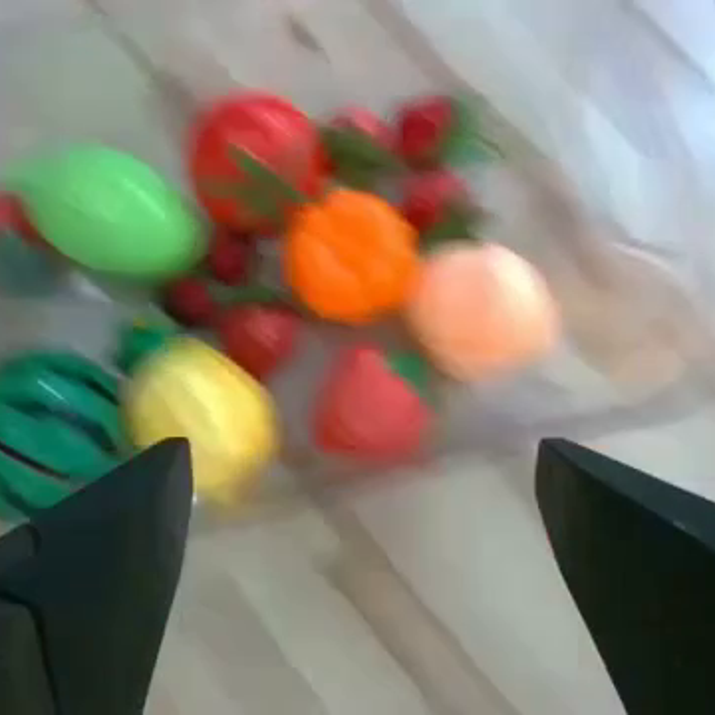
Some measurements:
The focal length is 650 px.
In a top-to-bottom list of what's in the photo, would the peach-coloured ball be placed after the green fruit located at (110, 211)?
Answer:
yes
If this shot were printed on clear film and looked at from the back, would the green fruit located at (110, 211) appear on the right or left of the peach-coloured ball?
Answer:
right
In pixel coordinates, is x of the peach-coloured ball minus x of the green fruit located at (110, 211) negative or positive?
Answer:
positive
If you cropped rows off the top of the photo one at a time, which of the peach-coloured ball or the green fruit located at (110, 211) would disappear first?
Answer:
the green fruit
